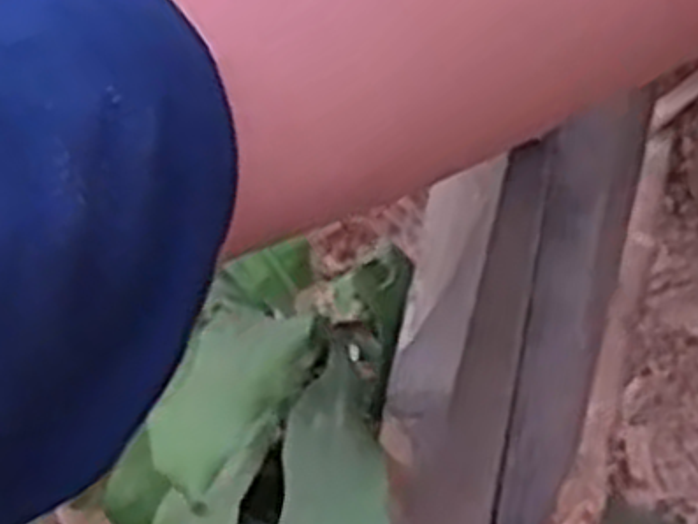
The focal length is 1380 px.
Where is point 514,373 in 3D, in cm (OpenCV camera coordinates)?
(10.3, 7.0, 86.8)

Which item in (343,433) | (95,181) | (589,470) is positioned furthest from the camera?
(589,470)

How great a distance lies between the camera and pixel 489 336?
2.745ft

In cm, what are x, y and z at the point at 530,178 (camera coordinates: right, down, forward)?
(9.6, -4.4, 74.0)

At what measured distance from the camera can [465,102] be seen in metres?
0.410

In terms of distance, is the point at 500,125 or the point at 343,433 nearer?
the point at 500,125

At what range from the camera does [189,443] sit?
2.533 ft

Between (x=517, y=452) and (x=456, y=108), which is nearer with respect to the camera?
(x=456, y=108)

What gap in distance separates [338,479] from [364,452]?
2.7 centimetres

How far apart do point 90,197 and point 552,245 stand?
0.495 meters

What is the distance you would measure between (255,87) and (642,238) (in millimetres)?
872

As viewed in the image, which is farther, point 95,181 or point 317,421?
point 317,421

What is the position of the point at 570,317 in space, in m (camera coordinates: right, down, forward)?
(0.133, 0.034, 0.835)

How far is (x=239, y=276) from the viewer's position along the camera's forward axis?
94.7cm

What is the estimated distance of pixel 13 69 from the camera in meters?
0.321

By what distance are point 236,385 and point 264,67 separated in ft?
1.403

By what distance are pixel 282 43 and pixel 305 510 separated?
0.501 metres

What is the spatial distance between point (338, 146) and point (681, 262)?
99.4 centimetres

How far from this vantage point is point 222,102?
363mm

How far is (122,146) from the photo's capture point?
0.327 meters

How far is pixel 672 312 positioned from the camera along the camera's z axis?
4.393ft

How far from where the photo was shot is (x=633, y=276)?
3.789 feet

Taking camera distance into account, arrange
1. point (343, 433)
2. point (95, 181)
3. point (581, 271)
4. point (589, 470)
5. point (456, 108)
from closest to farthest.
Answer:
point (95, 181), point (456, 108), point (581, 271), point (343, 433), point (589, 470)
